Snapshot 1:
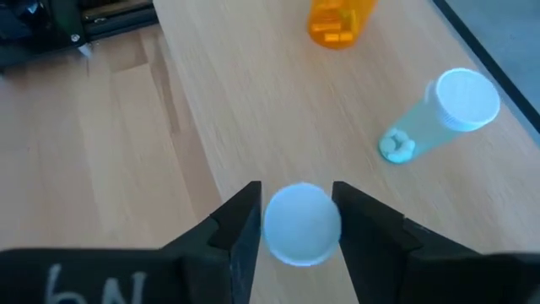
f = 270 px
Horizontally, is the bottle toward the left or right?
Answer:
right
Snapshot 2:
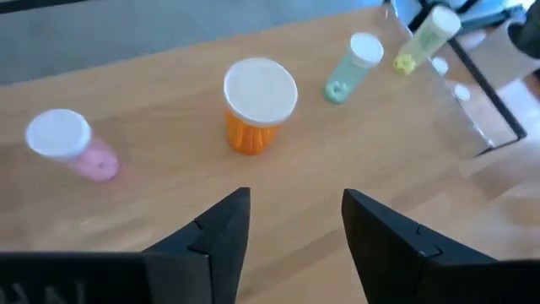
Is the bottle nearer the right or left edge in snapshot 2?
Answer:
left
